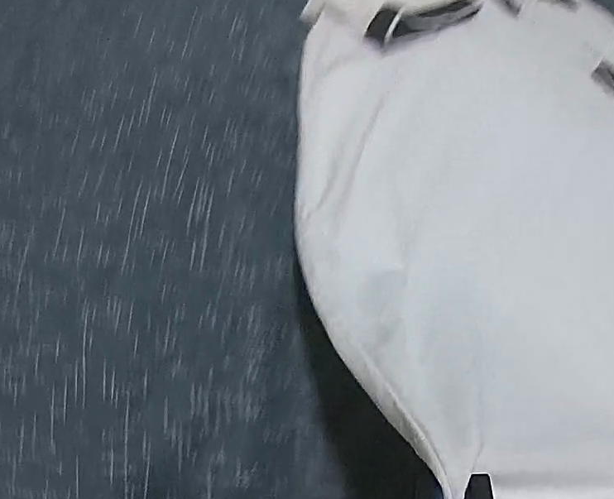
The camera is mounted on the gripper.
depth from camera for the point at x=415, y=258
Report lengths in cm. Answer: 26.3 centimeters
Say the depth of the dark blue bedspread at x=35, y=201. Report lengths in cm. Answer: 23.6 centimeters
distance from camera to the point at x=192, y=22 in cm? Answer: 33.0 centimeters
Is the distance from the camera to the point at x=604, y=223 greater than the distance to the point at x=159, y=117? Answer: yes
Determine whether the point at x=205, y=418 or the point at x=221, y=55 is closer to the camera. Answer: the point at x=205, y=418
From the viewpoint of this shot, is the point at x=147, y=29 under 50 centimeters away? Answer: yes
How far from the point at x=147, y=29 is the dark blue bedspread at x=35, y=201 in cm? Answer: 14.8 centimeters
